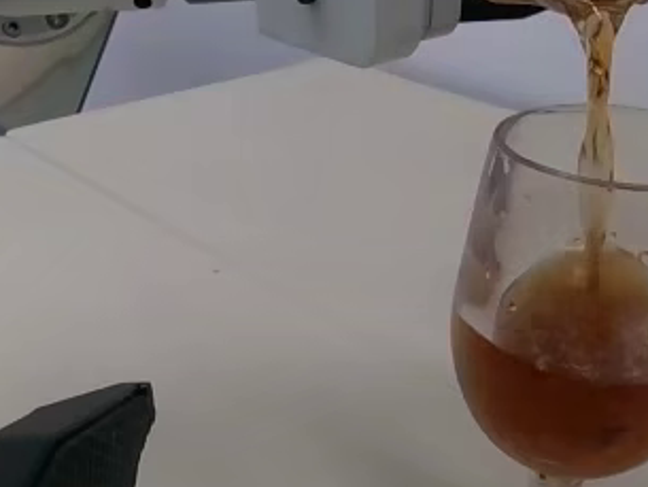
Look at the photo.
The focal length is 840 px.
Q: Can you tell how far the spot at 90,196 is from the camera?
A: About 59.2 cm
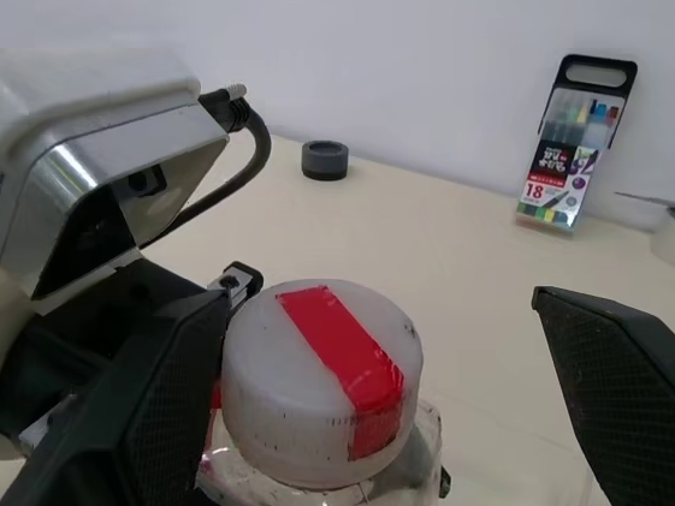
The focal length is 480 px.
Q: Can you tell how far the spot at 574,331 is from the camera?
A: About 8.7 cm
